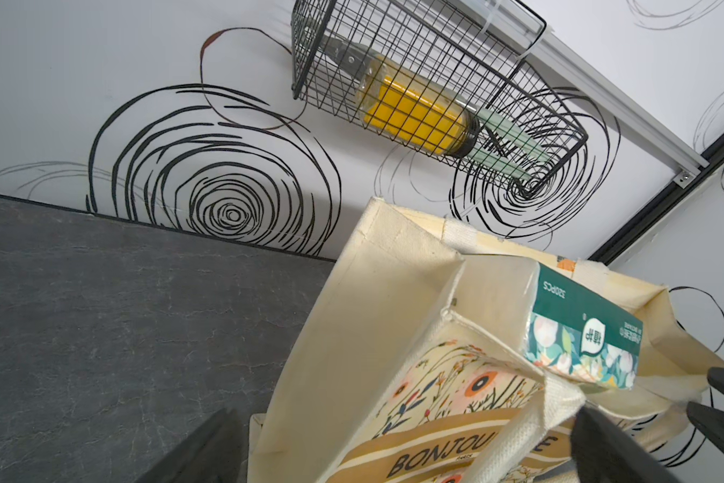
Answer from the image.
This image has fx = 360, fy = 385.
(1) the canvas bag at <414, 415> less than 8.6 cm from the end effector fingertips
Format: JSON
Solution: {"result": false}
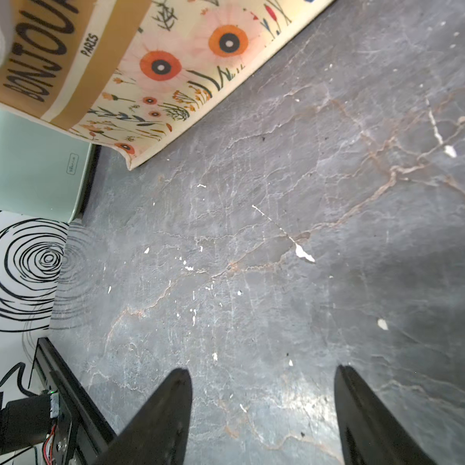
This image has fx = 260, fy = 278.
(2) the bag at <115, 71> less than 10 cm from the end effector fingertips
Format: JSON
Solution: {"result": false}
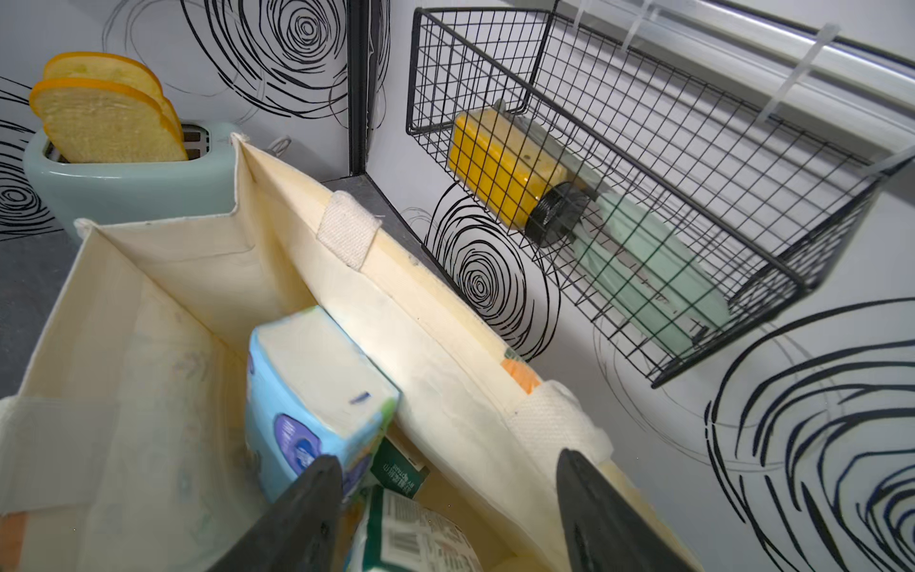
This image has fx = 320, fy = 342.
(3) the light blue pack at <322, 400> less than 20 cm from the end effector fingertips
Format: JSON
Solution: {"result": true}
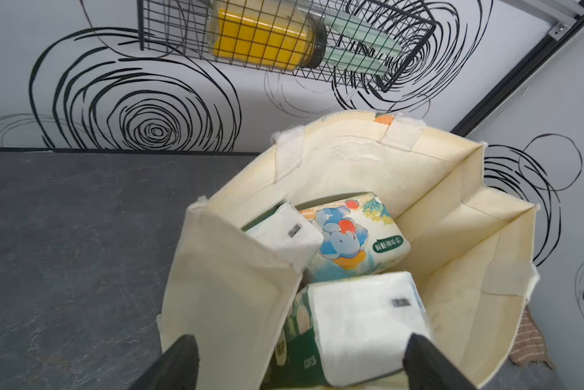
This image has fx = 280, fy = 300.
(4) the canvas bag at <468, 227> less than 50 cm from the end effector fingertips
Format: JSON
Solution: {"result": true}
